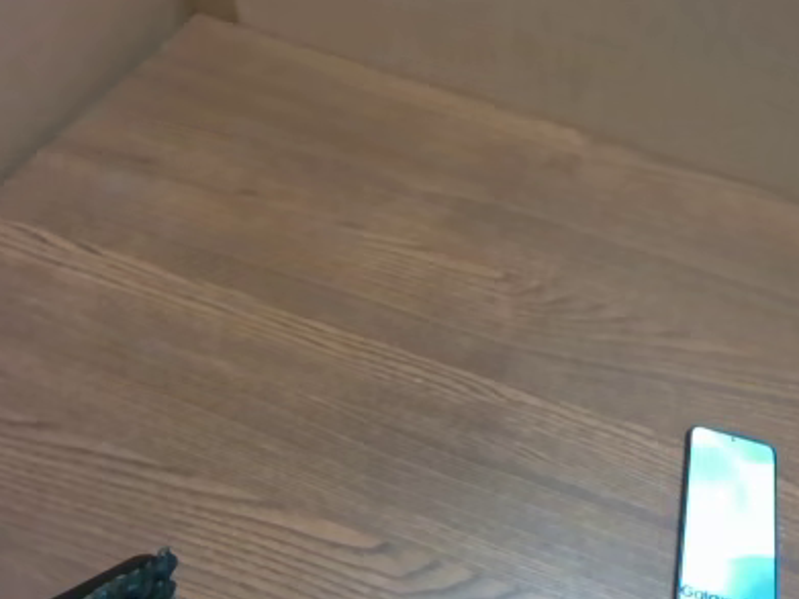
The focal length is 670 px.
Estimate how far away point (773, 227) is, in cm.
73.9
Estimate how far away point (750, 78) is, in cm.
68.6
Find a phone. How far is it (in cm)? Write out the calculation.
Pixel: (728, 510)
Opposite edges: (682, 526), (775, 533)
Span in pixels = √((775 − 682)² + (533 − 526)²) = 93 px
True span ≈ 7.6 cm
Depth = focal length × true span / span in pixels = 670 × 7.6 / 93 = 54.8 cm
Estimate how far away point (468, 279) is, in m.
0.630
